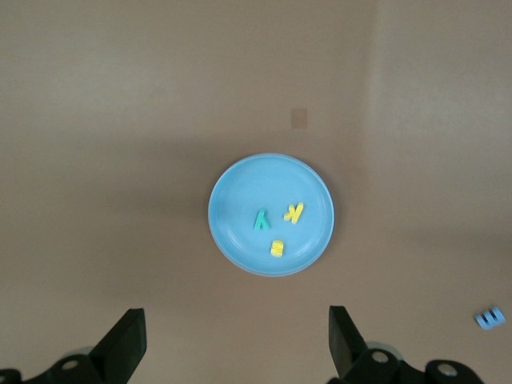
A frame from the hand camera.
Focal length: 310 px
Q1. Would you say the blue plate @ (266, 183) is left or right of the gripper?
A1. right

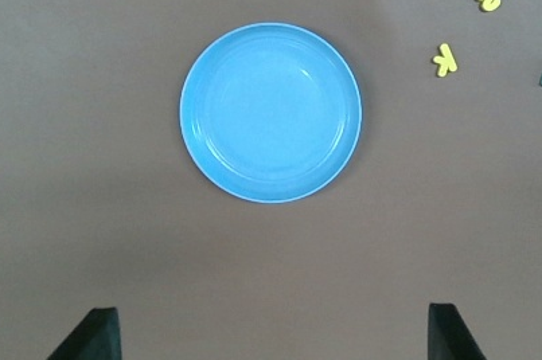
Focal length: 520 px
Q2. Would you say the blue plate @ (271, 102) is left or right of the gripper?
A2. left

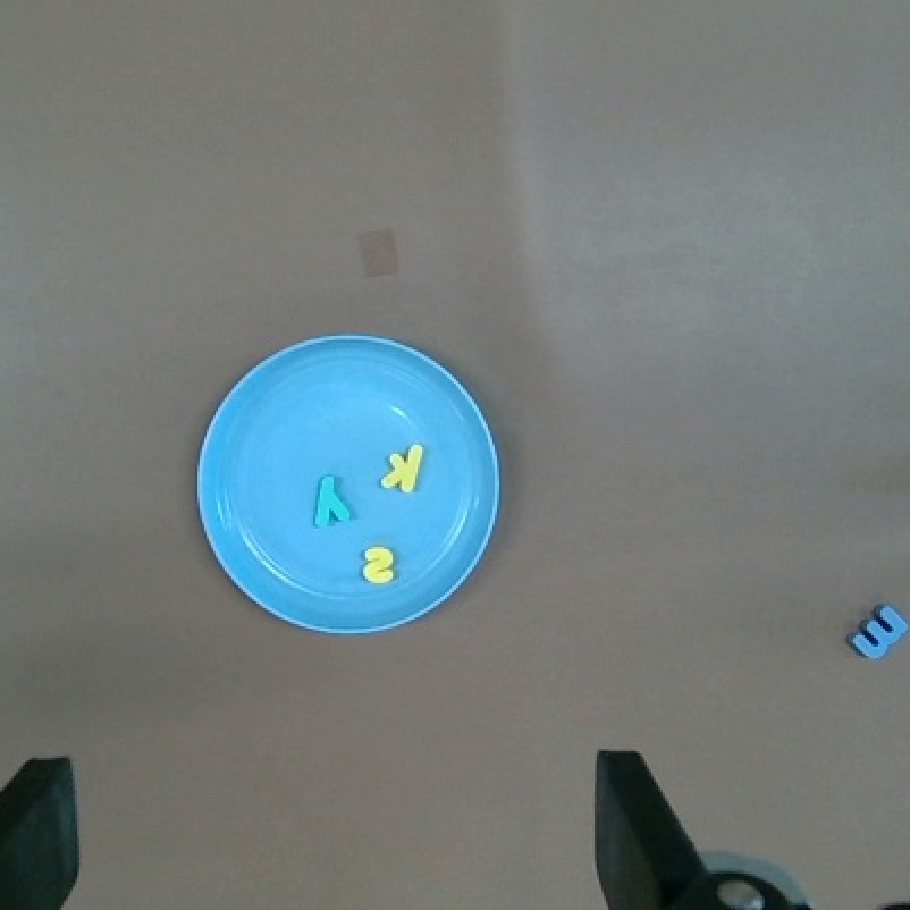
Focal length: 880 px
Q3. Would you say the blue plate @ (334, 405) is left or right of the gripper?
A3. left

